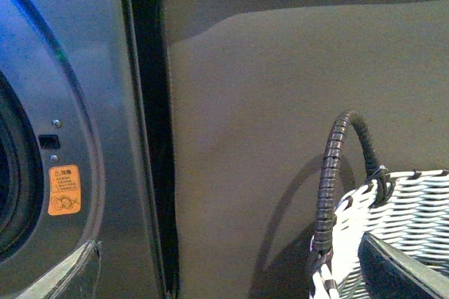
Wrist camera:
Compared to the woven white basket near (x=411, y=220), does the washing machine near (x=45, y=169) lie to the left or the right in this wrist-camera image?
Left
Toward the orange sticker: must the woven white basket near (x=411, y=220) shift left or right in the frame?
Left
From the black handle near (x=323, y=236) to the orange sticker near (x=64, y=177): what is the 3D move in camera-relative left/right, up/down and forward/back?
21.6 centimetres to the left, 3.6 centimetres up, 12.5 centimetres forward
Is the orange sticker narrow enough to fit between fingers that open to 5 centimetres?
Yes
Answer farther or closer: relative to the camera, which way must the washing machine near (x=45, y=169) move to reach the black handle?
Closer
